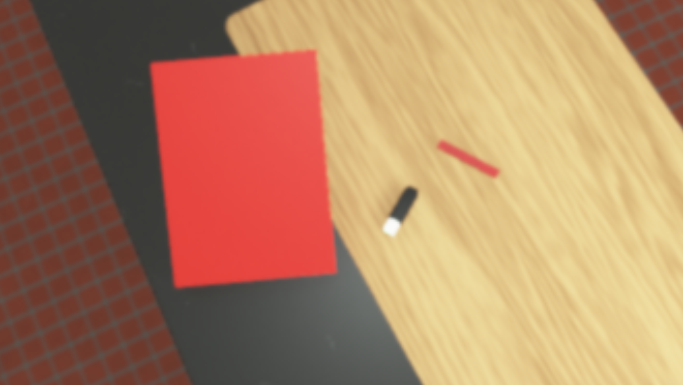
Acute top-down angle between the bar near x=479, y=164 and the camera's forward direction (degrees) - 60 degrees
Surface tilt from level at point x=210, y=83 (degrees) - 18 degrees
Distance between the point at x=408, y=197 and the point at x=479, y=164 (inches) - 3 in
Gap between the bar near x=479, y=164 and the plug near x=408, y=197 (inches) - 2 in
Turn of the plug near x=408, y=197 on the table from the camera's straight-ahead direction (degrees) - 31 degrees
